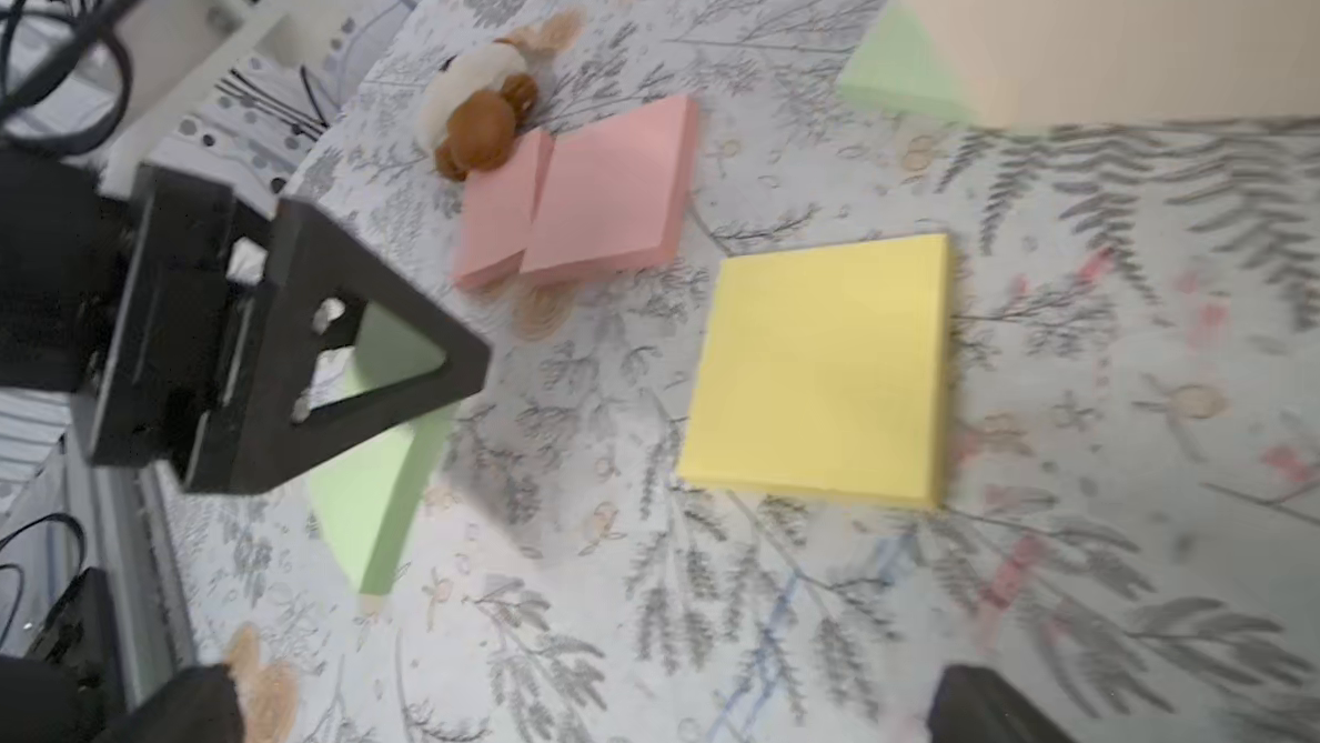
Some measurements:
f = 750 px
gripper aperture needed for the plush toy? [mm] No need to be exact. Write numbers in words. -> seventy-four millimetres
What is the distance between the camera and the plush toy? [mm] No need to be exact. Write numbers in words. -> four hundred three millimetres
